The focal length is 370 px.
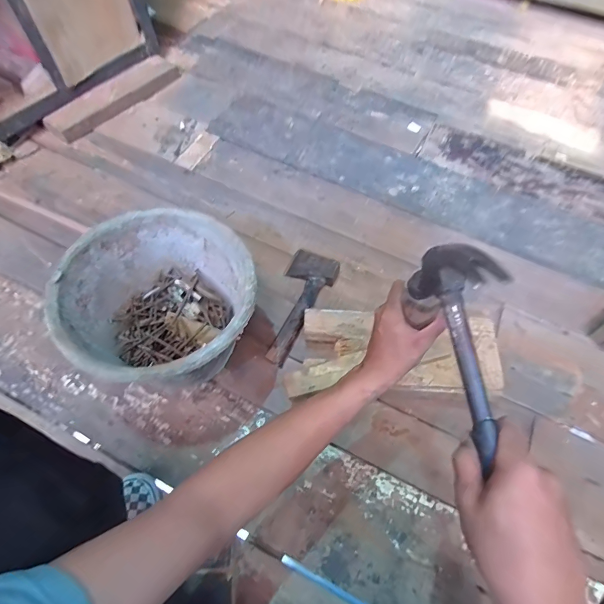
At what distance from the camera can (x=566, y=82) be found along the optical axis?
1158 millimetres

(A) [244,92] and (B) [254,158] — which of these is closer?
(B) [254,158]

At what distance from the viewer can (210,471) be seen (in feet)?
1.15

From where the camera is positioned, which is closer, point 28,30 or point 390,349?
point 390,349

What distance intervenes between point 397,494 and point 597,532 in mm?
322

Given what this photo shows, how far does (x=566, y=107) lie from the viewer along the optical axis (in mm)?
1106

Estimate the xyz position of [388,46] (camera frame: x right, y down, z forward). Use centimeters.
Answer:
(29.0, -85.8, 124.0)

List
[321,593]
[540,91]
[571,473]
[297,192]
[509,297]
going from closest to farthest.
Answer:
[321,593] < [571,473] < [509,297] < [297,192] < [540,91]

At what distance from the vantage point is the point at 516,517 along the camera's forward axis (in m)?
0.24

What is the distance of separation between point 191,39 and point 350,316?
111.2 centimetres

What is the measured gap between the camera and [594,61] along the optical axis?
4.023ft

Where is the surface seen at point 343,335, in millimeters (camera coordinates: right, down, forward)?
(74, 60, 655)

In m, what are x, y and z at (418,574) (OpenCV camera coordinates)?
(0.174, 0.407, 0.550)

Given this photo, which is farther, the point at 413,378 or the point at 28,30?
the point at 28,30

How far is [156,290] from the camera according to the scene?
26.54 inches

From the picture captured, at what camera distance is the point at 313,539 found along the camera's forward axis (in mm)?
560

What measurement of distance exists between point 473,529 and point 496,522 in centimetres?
1.8

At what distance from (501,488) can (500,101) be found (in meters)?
1.22

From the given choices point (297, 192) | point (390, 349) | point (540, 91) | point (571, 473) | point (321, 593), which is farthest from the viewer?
point (540, 91)

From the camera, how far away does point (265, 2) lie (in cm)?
129.0

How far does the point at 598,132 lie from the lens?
3.441 ft

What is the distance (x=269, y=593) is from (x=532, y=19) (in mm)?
1856

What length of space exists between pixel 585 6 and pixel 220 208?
4.923ft
